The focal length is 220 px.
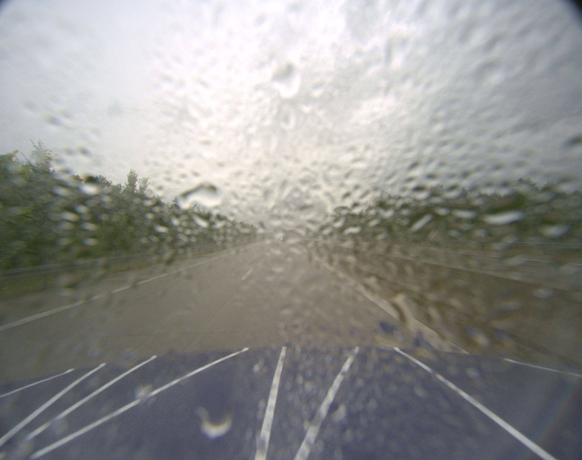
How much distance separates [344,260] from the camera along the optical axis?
38.4ft

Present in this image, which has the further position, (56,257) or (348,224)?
(348,224)

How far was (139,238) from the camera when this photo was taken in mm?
17391

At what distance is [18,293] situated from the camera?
736cm

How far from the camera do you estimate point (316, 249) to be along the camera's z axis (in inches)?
852

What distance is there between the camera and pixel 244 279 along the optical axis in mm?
8437

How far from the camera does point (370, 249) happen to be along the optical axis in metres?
23.3

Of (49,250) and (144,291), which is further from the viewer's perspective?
(49,250)

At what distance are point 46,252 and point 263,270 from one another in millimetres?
10157

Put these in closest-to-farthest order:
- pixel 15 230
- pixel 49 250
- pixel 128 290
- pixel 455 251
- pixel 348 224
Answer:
1. pixel 128 290
2. pixel 15 230
3. pixel 49 250
4. pixel 455 251
5. pixel 348 224

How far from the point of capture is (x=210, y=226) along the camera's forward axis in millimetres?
34976

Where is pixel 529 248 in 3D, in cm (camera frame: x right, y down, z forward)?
(1543, 123, 1452)

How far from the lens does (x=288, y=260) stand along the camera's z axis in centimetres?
1431

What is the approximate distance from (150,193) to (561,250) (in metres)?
28.1

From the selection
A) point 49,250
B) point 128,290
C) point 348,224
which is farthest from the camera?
point 348,224

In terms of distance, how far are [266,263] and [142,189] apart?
485 inches

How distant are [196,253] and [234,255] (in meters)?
5.39

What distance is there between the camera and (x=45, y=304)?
569 cm

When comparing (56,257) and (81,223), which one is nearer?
(56,257)

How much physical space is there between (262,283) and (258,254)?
12.1m

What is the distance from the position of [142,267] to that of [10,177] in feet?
21.3

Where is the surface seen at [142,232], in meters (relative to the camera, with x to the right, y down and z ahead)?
(-12.16, 0.25, 17.45)

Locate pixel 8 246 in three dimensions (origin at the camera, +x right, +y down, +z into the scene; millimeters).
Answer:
(-12124, 725, 8961)
